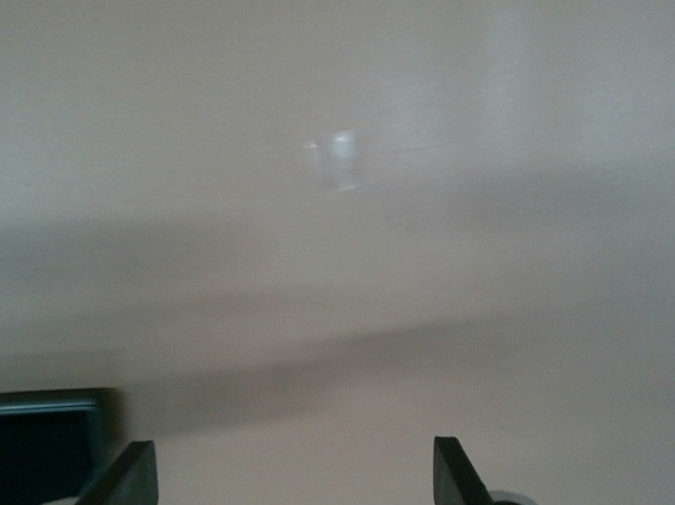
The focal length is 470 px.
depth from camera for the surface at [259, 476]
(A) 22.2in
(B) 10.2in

B

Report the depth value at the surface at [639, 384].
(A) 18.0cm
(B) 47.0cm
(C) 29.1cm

C

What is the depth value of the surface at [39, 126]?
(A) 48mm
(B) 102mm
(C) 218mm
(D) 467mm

C

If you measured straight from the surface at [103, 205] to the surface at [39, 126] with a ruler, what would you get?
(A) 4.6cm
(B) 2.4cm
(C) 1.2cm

A

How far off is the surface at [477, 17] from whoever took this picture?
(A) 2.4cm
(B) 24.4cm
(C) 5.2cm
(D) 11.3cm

B

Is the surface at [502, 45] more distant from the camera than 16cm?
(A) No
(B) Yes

B

